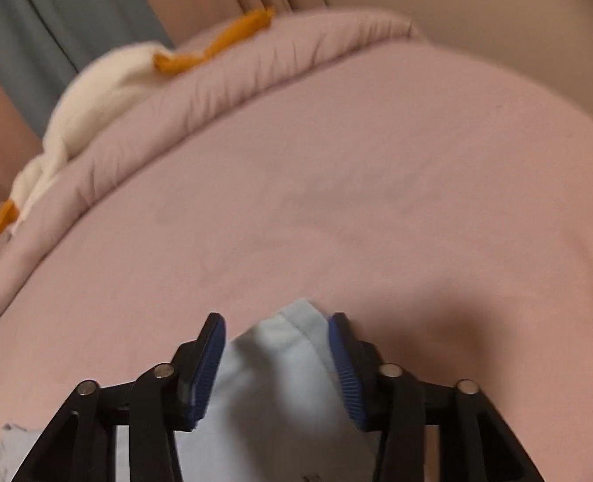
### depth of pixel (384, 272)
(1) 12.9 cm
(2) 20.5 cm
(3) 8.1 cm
(1) 12.9 cm

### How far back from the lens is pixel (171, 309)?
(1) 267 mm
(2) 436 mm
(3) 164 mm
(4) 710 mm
(3) 164 mm

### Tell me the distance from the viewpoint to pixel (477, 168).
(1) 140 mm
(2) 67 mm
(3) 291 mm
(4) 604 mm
(1) 140 mm

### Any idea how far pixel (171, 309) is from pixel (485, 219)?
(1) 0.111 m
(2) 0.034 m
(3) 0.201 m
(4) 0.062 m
(3) 0.201 m

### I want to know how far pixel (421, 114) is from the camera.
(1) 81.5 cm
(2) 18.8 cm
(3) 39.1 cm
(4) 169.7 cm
(2) 18.8 cm

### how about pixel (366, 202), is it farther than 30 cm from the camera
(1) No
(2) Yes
(1) No

